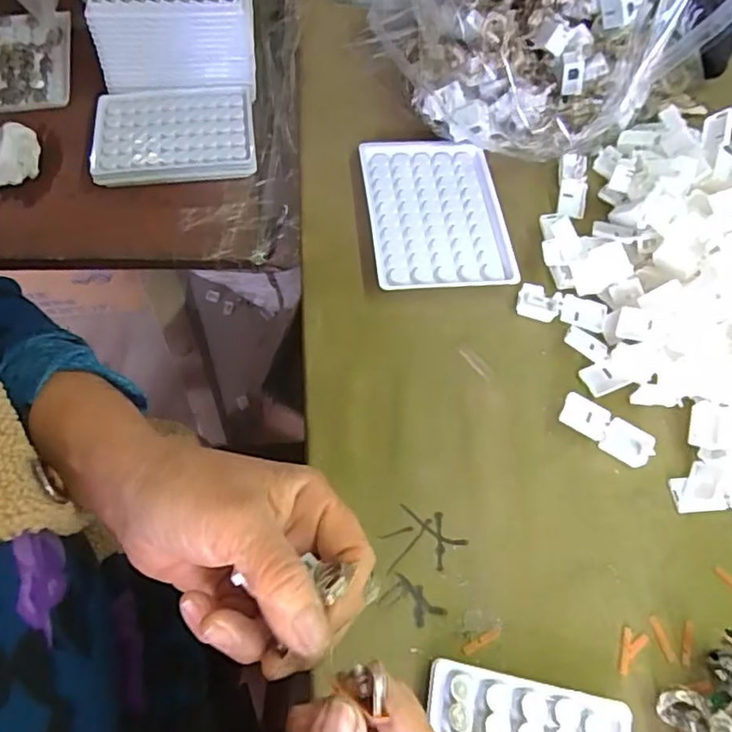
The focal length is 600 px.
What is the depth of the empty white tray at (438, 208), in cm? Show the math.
Edge pixels: (360, 145), (519, 281)
Physical size: about 15.1 cm
Size in pixels = sqrt((519 - 360)^2 + (281 - 145)^2) = 209 px
Distance = focal length * physical size / size in pixels = 600 * 15.1 / 209 = 43.3 cm
